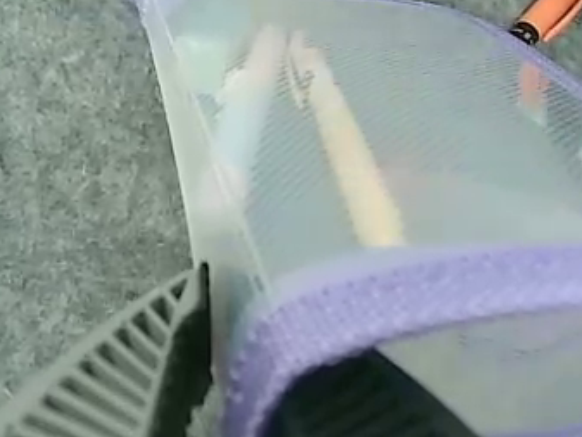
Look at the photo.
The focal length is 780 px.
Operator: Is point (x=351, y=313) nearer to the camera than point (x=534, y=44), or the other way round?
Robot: Measured from the camera, the closer of point (x=534, y=44) and point (x=351, y=313) is point (x=351, y=313).
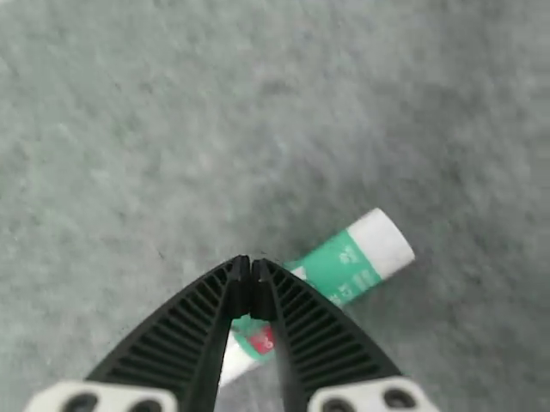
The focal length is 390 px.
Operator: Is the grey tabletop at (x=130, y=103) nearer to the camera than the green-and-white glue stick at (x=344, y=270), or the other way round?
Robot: Measured from the camera, the closer of the green-and-white glue stick at (x=344, y=270) and the grey tabletop at (x=130, y=103) is the green-and-white glue stick.
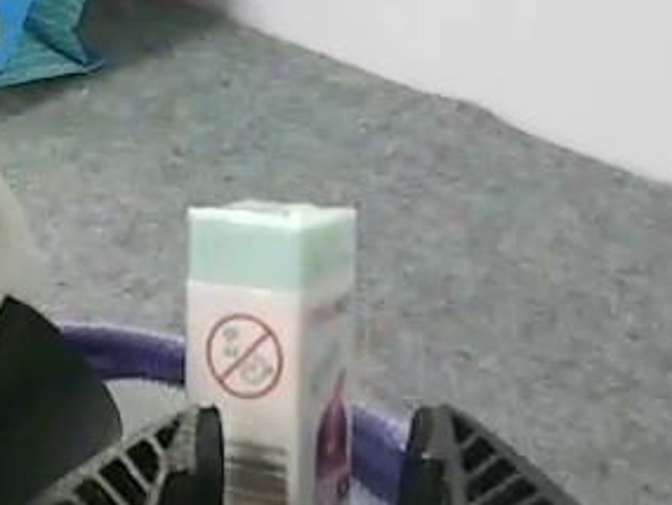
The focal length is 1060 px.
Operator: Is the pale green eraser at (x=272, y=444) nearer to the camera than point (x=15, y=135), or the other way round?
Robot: Measured from the camera, the closer of point (x=15, y=135) and the pale green eraser at (x=272, y=444) is the pale green eraser at (x=272, y=444).
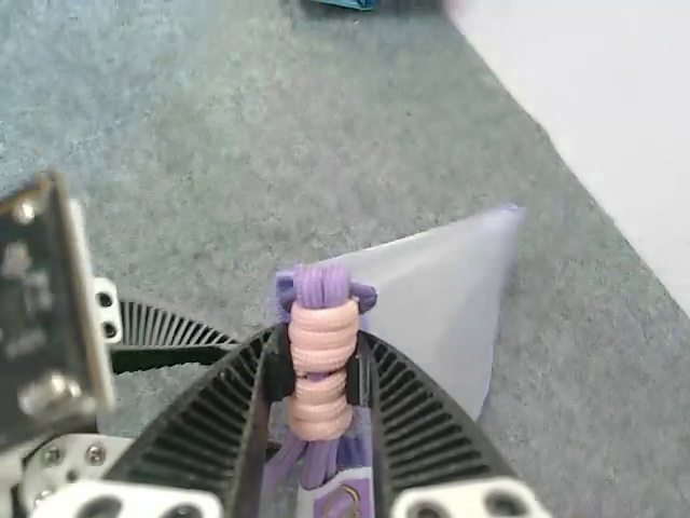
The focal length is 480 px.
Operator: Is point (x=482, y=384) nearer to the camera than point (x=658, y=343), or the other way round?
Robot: Measured from the camera, the closer of point (x=658, y=343) and point (x=482, y=384) is point (x=482, y=384).
